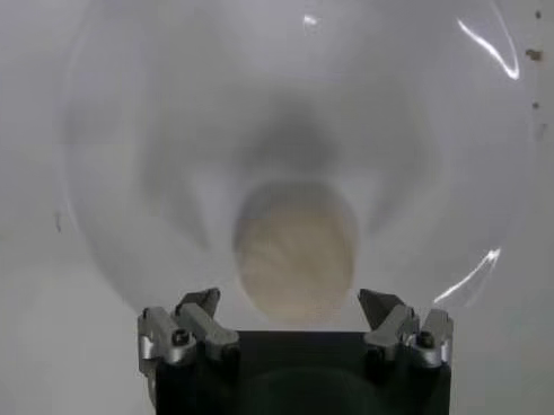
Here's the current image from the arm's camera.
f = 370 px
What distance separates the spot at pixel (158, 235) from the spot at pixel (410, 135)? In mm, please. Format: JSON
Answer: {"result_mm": 195}
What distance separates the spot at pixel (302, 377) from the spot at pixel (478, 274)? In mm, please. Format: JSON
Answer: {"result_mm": 218}
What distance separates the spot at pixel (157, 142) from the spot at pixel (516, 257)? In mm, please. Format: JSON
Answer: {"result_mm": 290}
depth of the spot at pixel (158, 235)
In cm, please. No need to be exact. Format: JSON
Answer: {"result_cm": 25}
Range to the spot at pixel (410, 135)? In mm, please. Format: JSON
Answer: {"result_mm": 274}
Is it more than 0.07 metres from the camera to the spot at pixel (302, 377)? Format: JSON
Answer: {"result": true}
